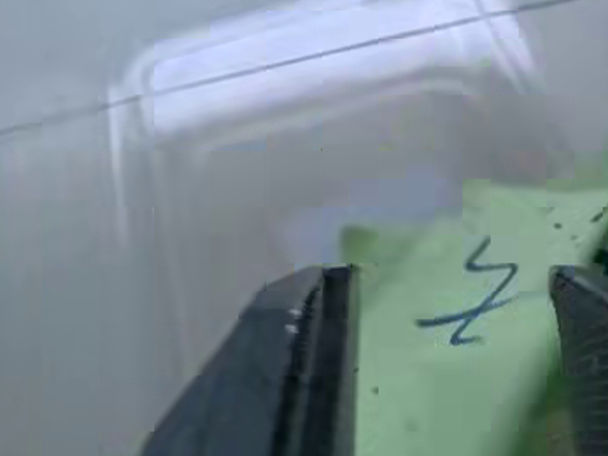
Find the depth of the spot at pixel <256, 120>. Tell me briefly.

I'd estimate 18.8 cm.

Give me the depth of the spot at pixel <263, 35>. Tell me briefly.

20.4 cm.

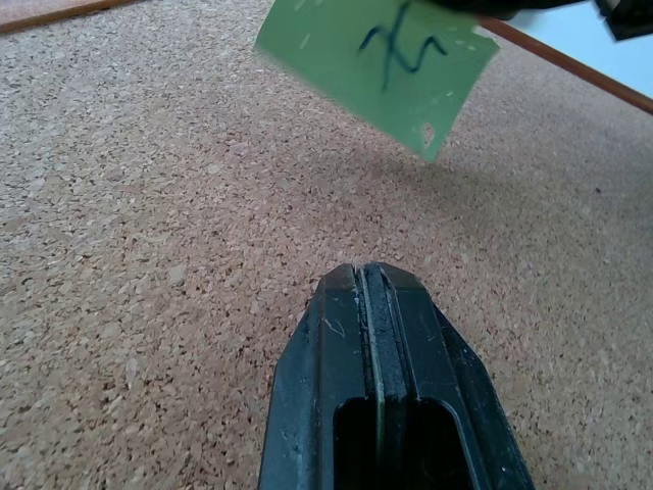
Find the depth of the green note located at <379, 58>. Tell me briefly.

I'd estimate 12.6 cm.

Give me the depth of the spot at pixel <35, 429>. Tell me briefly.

7.3 cm.

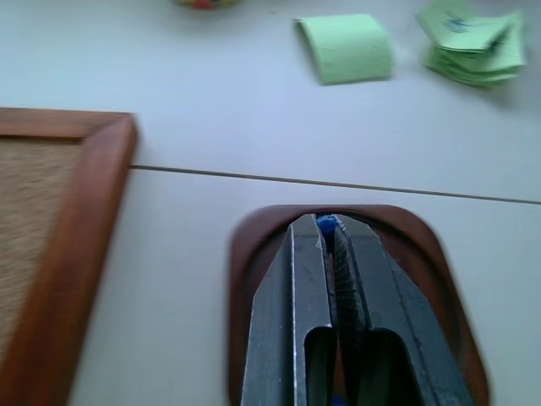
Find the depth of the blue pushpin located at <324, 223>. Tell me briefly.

I'd estimate 9.4 cm.

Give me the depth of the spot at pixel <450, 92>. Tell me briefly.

24.7 cm.

